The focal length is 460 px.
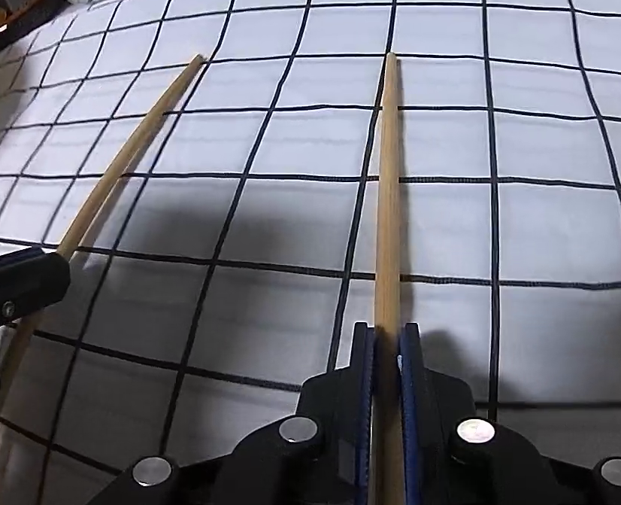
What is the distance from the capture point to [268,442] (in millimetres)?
76

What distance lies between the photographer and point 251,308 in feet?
0.48

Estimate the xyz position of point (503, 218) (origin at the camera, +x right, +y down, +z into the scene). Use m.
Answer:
(0.063, -0.011, 0.143)

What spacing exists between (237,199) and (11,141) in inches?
7.11

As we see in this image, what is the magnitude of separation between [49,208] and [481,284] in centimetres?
19.1

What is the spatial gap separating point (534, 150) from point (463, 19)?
0.09 meters

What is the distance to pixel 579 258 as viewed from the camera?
129 millimetres

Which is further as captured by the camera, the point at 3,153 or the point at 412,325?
the point at 3,153

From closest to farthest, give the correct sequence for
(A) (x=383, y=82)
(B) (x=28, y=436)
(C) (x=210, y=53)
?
(B) (x=28, y=436)
(A) (x=383, y=82)
(C) (x=210, y=53)

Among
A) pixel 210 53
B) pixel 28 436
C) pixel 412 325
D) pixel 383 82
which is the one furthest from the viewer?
pixel 210 53

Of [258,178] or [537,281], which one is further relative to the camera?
[258,178]

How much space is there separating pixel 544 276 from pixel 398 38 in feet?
0.46

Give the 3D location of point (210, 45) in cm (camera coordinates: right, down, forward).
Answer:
(-5.9, -11.3, 23.6)

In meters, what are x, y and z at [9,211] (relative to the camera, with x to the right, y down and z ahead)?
(-0.159, -0.019, 0.205)

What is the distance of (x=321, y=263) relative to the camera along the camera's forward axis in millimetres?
151

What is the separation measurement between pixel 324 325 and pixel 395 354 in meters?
0.03

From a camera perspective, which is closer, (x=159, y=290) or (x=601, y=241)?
(x=601, y=241)

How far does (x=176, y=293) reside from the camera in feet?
0.51

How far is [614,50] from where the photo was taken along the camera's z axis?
174mm

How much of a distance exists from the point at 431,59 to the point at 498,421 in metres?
0.16

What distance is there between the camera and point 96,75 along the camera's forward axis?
0.828 feet

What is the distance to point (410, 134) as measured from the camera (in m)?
0.17

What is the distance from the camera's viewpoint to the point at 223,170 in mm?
183
